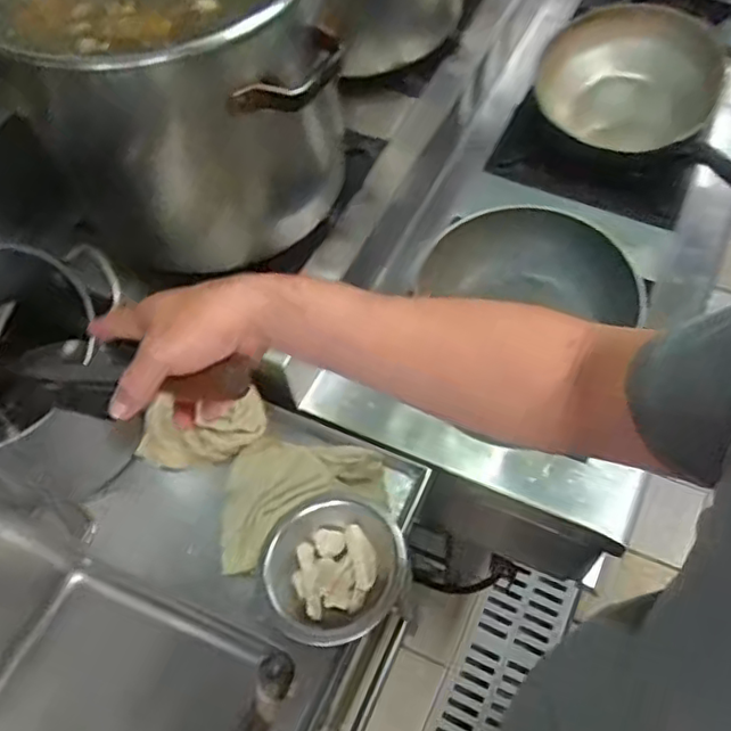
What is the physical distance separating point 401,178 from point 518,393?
629 millimetres

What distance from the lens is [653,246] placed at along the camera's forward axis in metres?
1.06

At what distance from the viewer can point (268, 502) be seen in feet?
2.53

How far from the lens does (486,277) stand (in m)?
0.98

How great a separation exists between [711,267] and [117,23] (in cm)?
89.2

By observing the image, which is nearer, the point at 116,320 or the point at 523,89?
the point at 116,320

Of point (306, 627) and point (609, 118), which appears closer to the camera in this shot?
point (306, 627)

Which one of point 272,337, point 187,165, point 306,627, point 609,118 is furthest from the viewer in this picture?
point 609,118

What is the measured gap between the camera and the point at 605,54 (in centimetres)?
119.9

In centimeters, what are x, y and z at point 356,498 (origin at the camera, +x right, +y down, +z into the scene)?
(-0.8, 15.1, 78.3)

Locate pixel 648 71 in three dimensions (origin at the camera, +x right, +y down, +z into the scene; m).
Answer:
(0.505, -0.522, 1.213)

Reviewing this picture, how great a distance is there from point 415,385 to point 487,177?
2.289 feet

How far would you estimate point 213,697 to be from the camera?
3.892ft

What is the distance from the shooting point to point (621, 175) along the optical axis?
1.07 meters

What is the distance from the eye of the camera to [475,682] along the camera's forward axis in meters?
1.54

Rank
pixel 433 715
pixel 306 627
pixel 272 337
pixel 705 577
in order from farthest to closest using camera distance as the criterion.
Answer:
1. pixel 433 715
2. pixel 306 627
3. pixel 272 337
4. pixel 705 577

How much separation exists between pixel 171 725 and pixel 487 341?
0.99 m

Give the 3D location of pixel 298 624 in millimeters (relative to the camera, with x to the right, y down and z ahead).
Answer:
(-67, 265, 706)

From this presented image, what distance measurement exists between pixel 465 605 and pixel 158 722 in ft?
2.40

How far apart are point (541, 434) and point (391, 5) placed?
87.1 cm

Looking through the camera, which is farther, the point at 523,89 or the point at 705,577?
the point at 523,89

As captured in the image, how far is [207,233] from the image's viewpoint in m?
0.87

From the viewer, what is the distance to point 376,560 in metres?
0.73
